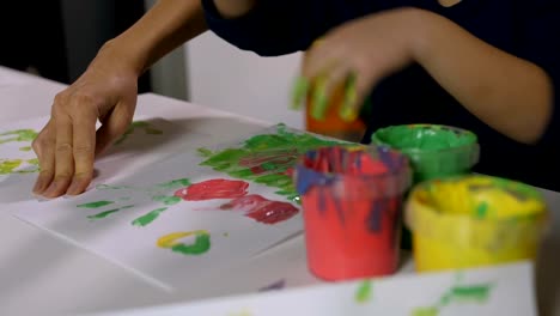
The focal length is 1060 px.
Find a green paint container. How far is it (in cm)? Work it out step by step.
Pixel: (431, 153)
Endpoints: (372, 143), (479, 150)
Span in the image = sqrt((479 - 372)^2 + (150 - 143)^2) = 107 px
Actual span ≈ 6.5 cm
Distance from the camera = focal length * actual span / span in the image = 1060 * 6.5 / 107 = 64.4 cm
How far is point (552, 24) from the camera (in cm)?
86.7
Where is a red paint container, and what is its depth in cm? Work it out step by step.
Pixel: (352, 210)
Endpoints: (350, 278), (354, 150)
Span in the image = sqrt((354 - 350)^2 + (278 - 150)^2) = 128 px
Actual span ≈ 7.3 cm
Distance from the camera = focal length * actual span / span in the image = 1060 * 7.3 / 128 = 60.5 cm
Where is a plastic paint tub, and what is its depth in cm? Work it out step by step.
Pixel: (474, 222)
Endpoints: (408, 226), (547, 218)
Span in the image = sqrt((547 - 408)^2 + (226 - 218)^2) = 139 px
Actual span ≈ 7.4 cm
Distance from the camera = focal length * actual span / span in the image = 1060 * 7.4 / 139 = 56.4 cm
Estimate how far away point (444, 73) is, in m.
0.663
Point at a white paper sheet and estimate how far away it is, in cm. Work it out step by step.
Pixel: (169, 217)
Endpoints: (18, 217), (300, 217)
Span in the image = 300 - 18 = 282 px
Actual span ≈ 19.1 cm
Distance from the camera = focal length * actual span / span in the image = 1060 * 19.1 / 282 = 71.8 cm
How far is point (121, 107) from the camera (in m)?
0.919
